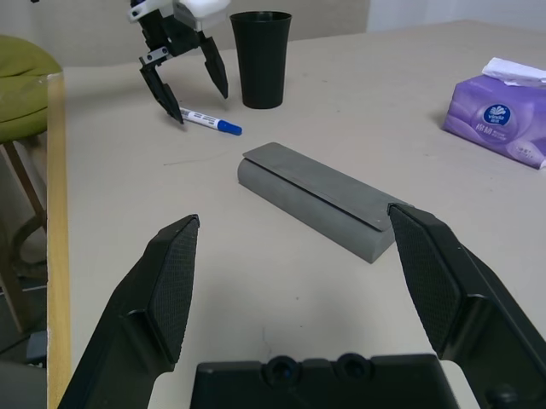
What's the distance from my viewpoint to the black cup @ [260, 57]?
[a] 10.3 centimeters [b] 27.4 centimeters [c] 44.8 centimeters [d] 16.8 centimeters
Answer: [c]
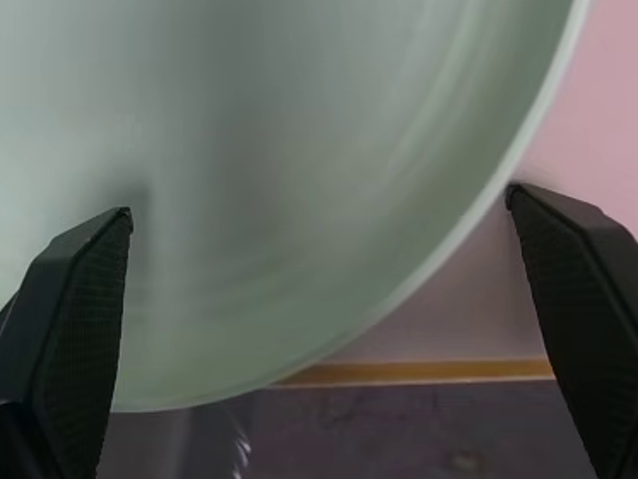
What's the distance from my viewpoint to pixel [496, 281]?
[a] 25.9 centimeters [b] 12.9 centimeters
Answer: [b]
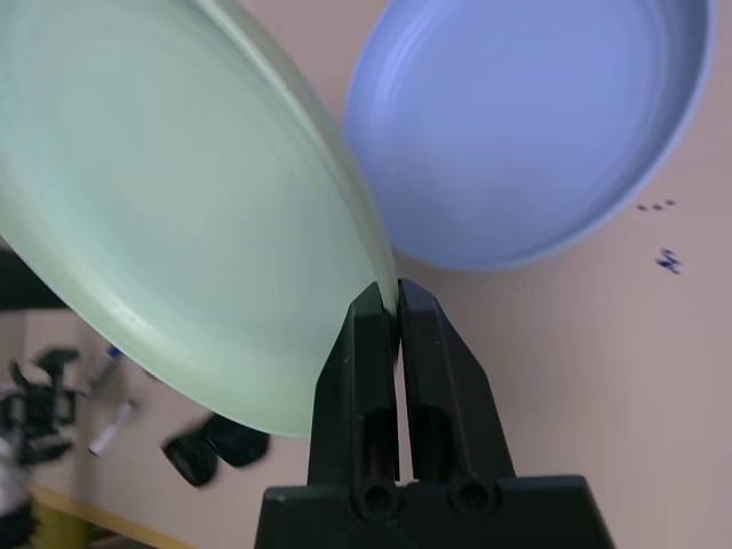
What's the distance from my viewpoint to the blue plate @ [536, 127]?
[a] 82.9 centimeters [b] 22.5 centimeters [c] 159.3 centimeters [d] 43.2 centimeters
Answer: [b]
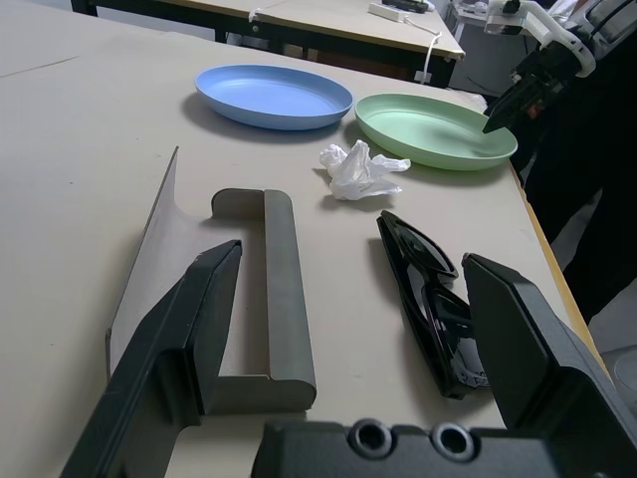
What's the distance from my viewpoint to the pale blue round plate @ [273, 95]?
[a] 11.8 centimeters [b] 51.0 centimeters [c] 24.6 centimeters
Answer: [b]
